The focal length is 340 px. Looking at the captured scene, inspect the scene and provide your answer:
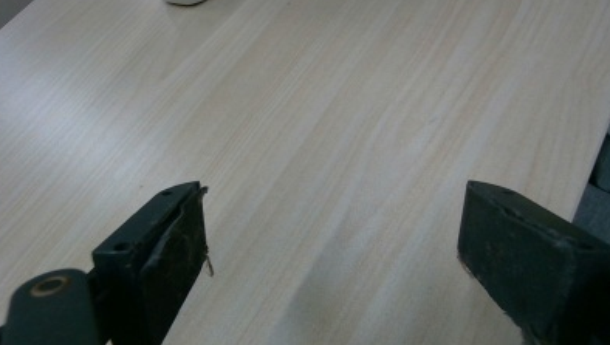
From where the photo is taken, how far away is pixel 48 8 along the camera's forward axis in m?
0.397

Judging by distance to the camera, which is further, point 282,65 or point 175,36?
point 175,36

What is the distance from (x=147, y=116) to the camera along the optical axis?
21.8 centimetres

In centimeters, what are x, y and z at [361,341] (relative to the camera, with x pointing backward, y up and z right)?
(-11.1, -5.6, 1.9)

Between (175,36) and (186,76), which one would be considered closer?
(186,76)

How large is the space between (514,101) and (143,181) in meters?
0.188

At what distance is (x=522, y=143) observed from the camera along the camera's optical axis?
0.129 meters

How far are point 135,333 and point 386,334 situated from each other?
0.254 feet

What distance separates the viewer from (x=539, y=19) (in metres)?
0.156

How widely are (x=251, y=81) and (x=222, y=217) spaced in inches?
3.49

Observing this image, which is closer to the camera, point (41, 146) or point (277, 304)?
point (277, 304)

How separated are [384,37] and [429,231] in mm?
113

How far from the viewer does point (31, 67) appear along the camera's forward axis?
0.324 m

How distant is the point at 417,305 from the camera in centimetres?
11.2

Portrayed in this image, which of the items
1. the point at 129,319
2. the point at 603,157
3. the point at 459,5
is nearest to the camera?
the point at 129,319

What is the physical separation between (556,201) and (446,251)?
0.041m

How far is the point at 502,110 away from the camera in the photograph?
0.138 m

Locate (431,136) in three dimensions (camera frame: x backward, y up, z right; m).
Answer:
(-0.143, 0.015, 0.054)

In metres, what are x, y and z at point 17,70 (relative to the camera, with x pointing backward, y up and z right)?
(-0.331, 0.102, -0.287)

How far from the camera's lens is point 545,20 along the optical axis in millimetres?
154

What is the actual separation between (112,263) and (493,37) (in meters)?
0.179

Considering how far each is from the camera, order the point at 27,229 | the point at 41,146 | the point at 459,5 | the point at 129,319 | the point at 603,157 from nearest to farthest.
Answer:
the point at 129,319, the point at 603,157, the point at 459,5, the point at 27,229, the point at 41,146

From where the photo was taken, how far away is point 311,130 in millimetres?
166
